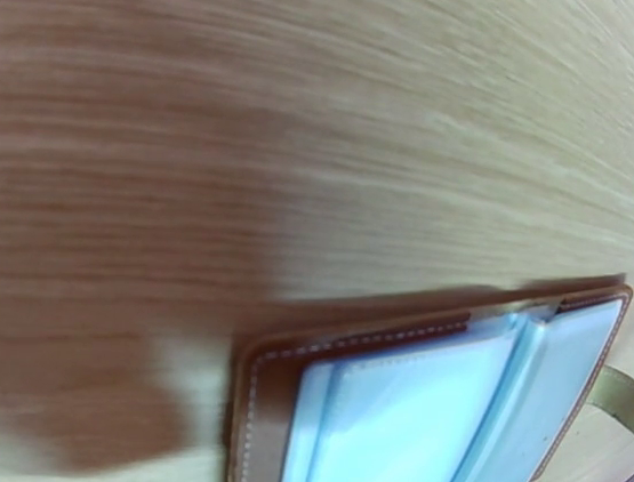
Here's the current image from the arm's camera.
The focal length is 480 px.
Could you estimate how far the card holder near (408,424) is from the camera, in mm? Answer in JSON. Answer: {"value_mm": 111}
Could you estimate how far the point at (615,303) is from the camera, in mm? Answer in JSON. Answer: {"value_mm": 148}
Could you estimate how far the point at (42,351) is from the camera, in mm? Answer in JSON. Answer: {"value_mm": 72}
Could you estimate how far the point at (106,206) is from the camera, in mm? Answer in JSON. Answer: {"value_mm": 69}
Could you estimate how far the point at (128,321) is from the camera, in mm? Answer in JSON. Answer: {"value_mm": 78}
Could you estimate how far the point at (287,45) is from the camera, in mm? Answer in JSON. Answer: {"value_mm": 72}
